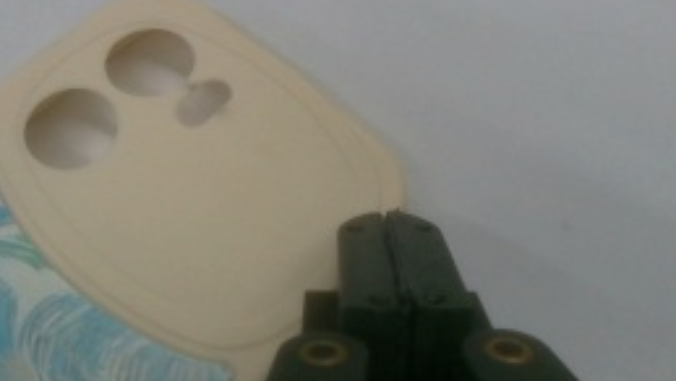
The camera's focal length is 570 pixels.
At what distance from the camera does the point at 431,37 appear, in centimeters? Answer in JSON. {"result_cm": 14.6}
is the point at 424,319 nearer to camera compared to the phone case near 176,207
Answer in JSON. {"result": true}
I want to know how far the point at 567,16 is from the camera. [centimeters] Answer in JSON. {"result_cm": 15.2}
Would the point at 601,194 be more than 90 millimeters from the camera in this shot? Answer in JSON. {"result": true}
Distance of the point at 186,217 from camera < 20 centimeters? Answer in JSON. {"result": true}
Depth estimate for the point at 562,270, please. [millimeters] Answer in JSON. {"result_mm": 124}
